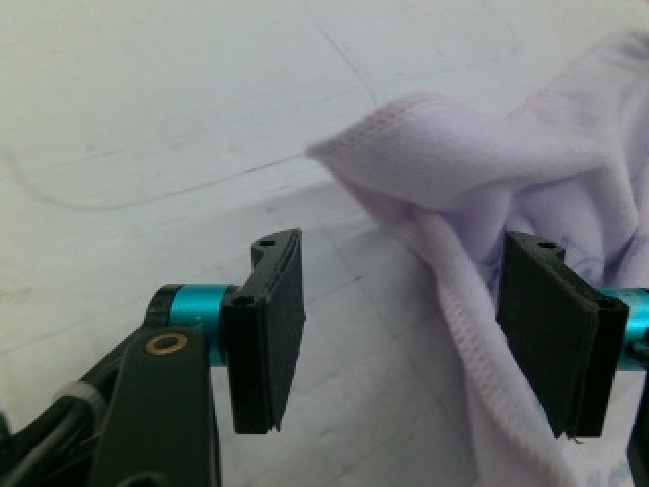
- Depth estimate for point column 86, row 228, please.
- Roughly 14.3 cm
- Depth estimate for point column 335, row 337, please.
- Roughly 14.0 cm
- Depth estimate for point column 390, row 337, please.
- Roughly 14.4 cm
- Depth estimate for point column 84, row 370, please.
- Roughly 12.1 cm
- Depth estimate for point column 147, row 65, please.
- Roughly 18.6 cm
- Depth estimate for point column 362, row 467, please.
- Roughly 12.1 cm
